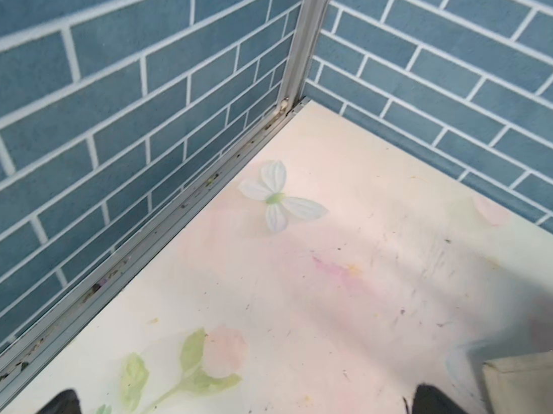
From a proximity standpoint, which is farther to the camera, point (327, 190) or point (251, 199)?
point (327, 190)

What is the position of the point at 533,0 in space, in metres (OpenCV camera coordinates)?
(0.279, -0.213, 0.402)

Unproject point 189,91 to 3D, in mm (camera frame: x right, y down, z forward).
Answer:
(-96, -116, 357)

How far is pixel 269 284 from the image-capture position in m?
0.362

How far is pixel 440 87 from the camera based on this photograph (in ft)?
1.633

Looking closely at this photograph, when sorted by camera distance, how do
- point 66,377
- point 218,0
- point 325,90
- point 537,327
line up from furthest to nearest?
point 325,90 > point 537,327 > point 218,0 > point 66,377

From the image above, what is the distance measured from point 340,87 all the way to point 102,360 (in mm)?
490

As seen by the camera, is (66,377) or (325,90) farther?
(325,90)

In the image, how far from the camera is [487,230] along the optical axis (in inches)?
19.36

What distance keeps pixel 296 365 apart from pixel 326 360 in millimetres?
30

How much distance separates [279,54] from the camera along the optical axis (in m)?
0.526

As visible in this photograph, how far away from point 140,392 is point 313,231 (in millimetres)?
244

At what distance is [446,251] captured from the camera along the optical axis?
45.4 centimetres

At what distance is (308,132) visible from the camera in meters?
0.528

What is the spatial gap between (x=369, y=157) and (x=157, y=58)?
0.339m

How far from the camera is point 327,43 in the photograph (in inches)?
20.93

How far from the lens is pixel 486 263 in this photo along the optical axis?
18.04 inches

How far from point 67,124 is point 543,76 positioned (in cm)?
52.2

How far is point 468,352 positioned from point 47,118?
0.440 m

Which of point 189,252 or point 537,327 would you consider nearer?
point 189,252

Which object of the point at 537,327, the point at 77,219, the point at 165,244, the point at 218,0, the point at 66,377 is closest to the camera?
the point at 66,377

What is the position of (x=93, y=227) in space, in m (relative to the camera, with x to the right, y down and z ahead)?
(-0.188, 0.020, 0.330)

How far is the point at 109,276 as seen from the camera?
1.073 feet
